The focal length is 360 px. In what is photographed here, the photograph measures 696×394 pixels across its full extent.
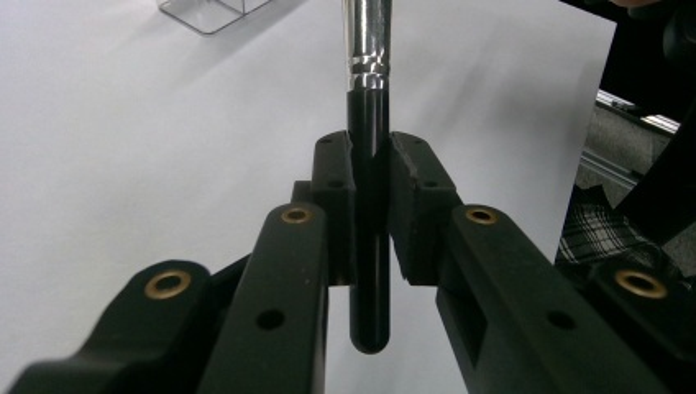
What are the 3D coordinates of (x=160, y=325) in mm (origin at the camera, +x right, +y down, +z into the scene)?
(-28, 19, 53)

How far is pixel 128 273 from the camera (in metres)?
0.177

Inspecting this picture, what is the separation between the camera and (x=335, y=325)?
17.9 centimetres

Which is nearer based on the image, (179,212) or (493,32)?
(179,212)

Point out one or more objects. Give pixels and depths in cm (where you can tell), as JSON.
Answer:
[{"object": "organizer", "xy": [209, 13]}, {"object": "brush handle", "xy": [366, 115], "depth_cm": 9.7}]

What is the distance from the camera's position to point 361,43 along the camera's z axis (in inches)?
3.70

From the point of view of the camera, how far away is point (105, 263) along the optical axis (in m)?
0.178

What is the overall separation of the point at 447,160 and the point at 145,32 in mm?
253

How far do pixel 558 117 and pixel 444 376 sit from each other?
0.239 metres

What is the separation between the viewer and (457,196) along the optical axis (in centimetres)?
8.5

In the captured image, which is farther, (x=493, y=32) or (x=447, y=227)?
(x=493, y=32)

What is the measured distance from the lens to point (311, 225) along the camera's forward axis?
7.6 centimetres

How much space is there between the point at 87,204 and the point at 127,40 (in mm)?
147

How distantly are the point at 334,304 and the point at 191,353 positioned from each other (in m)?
0.134

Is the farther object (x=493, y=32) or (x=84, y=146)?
(x=493, y=32)

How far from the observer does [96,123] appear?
0.732 ft

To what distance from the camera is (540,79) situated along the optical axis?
325 mm

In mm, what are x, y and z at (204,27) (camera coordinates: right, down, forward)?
(-117, -138, 287)
